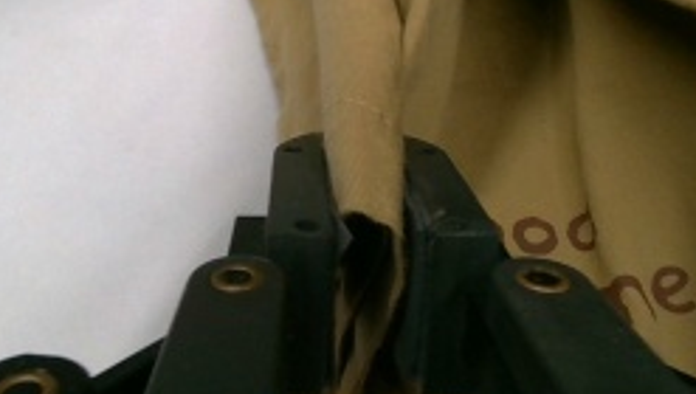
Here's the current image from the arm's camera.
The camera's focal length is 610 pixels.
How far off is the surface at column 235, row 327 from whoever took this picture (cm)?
Roughly 6.2 cm from the viewpoint.

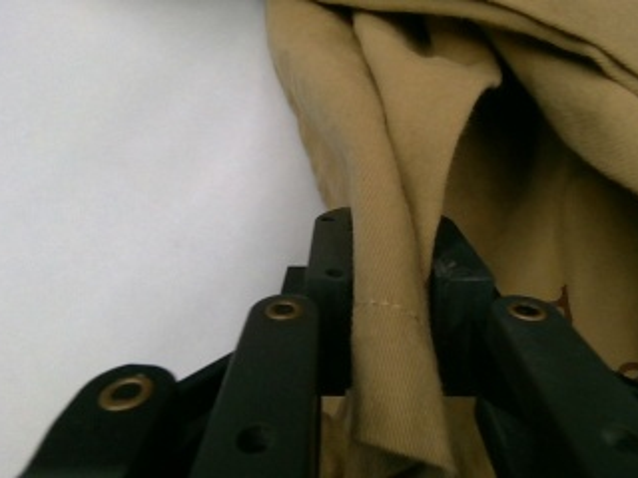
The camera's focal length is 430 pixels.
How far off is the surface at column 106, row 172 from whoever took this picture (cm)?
Roughly 15.1 cm from the viewpoint.

